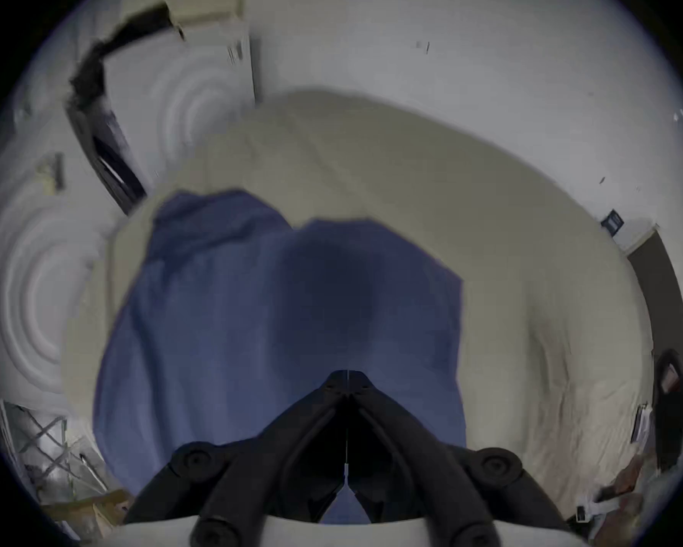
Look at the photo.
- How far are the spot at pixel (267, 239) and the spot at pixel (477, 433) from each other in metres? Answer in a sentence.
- The spot at pixel (267, 239) and the spot at pixel (477, 433) are 0.34 m apart.
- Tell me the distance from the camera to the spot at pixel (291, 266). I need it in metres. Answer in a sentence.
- The spot at pixel (291, 266) appears at a camera distance of 0.25 m.
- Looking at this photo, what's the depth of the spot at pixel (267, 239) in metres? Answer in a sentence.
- The photo places the spot at pixel (267, 239) at a depth of 0.26 m.
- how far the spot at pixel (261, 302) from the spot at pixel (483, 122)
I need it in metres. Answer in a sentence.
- The Euclidean distance from the spot at pixel (261, 302) to the spot at pixel (483, 122) measures 0.93 m.
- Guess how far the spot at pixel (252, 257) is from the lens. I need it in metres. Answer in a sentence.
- Along the camera's viewing axis, the spot at pixel (252, 257) is 0.25 m out.
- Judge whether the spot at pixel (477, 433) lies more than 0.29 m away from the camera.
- Nope
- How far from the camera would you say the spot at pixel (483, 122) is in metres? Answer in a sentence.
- From the viewpoint of this photo, the spot at pixel (483, 122) is 0.57 m away.
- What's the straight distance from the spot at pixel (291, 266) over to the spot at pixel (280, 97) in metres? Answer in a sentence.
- The distance from the spot at pixel (291, 266) to the spot at pixel (280, 97) is 0.66 m.
